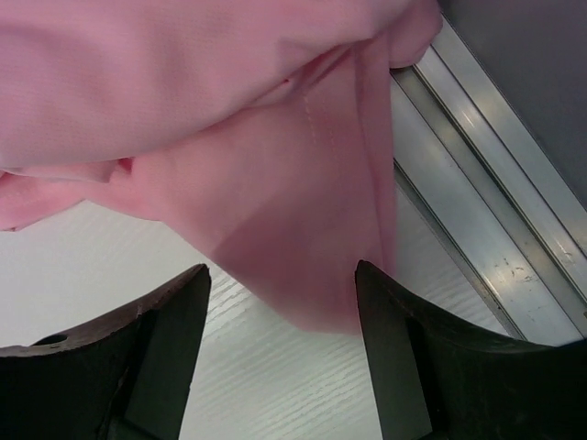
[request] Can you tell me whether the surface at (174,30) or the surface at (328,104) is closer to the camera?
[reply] The surface at (174,30)
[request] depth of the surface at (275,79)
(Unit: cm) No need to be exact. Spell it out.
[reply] Eleven centimetres
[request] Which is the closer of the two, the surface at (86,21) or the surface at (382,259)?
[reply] The surface at (86,21)
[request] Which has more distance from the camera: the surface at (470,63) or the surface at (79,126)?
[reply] The surface at (470,63)
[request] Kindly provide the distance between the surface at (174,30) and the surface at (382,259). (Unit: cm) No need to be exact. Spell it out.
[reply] Eleven centimetres
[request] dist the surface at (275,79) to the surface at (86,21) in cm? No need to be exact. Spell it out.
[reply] Six centimetres
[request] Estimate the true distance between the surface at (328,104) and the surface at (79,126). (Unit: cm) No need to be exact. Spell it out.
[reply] Nine centimetres
